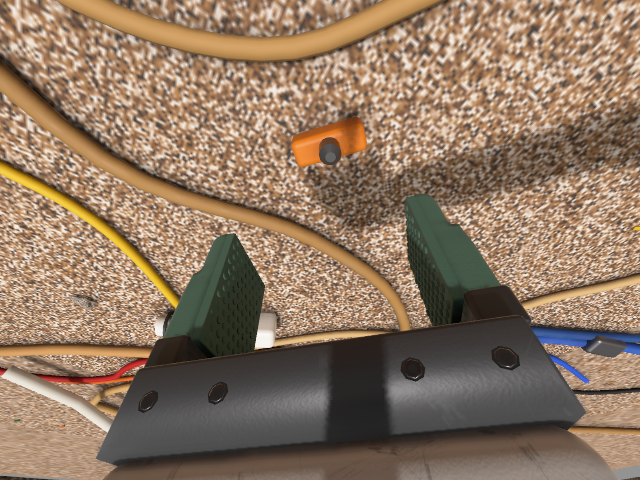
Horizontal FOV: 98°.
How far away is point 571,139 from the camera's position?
0.37 metres

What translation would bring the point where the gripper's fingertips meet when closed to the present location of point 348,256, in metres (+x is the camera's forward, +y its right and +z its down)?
(0.344, 0.045, 0.025)

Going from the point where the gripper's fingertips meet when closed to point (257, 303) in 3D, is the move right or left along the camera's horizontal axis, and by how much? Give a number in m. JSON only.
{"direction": "left", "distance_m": 0.032}

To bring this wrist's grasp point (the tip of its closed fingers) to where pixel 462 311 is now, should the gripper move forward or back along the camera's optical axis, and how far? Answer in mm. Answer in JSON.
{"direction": "back", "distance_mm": 54}

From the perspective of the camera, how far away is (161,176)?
394mm

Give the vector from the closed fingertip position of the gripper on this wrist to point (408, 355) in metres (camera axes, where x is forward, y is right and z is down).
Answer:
(-0.072, 0.016, 0.021)

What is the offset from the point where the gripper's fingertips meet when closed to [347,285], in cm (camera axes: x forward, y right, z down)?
(42.2, 5.1, 8.6)

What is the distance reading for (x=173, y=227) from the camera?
452mm

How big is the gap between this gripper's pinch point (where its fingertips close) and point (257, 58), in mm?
257

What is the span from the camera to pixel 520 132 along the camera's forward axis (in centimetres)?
36.4

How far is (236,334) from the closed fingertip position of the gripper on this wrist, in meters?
0.05

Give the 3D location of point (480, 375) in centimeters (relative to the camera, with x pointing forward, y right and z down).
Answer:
(5.4, 3.1, 2.6)

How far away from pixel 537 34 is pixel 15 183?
682mm

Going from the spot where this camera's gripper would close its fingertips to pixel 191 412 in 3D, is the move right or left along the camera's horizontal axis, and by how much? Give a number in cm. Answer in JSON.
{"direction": "left", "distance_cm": 3.1}

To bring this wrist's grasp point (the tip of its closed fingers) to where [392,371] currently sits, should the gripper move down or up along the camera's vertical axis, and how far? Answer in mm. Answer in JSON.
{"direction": "down", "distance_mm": 24}

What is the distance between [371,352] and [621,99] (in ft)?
1.61

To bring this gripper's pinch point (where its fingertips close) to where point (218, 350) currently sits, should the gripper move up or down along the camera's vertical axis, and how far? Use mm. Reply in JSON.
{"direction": "down", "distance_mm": 33}

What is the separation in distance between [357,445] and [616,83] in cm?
49.2

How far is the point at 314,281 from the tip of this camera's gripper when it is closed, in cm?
41.9

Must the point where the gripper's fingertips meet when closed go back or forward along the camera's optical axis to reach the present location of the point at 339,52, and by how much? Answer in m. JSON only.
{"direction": "forward", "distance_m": 0.172}
